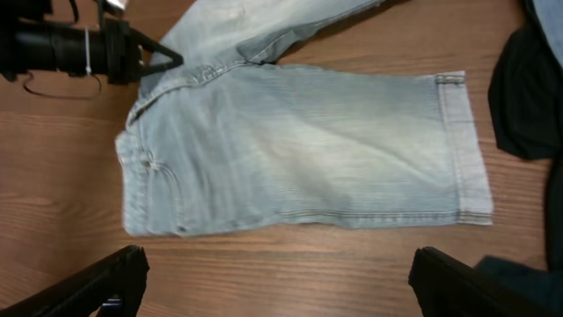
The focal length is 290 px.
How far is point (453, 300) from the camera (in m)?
0.07
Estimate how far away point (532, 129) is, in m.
0.32
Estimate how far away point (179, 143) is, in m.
0.43
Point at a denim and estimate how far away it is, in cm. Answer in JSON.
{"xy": [262, 144], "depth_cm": 41.1}
